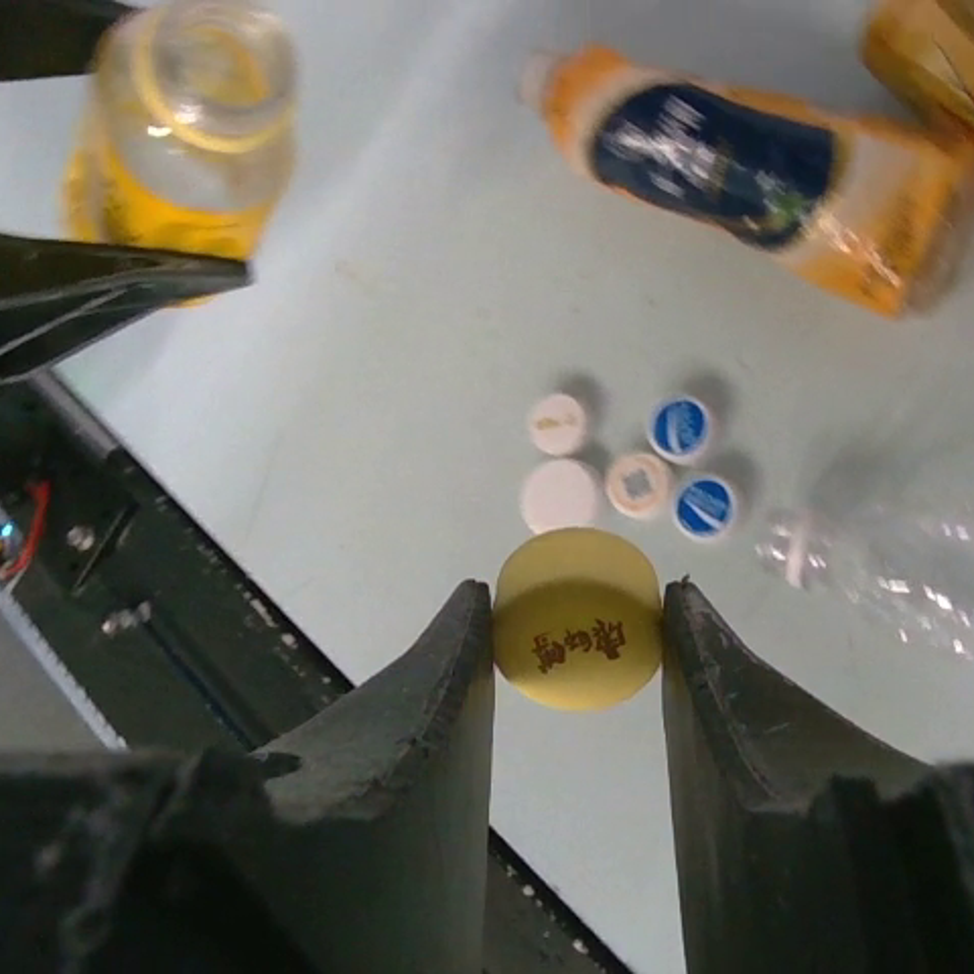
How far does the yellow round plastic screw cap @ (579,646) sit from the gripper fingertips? 0.7 in
